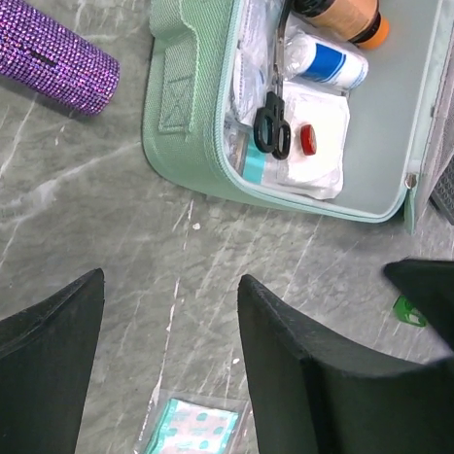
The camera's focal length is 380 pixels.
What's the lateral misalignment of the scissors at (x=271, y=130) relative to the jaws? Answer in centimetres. 7.0 right
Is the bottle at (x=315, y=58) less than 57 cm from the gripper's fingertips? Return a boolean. True
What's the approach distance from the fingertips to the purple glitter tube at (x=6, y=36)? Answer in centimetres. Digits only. 10.3
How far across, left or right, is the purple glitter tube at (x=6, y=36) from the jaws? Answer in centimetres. 8.0 left
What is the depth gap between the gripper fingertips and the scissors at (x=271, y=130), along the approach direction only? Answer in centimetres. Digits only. 16.7
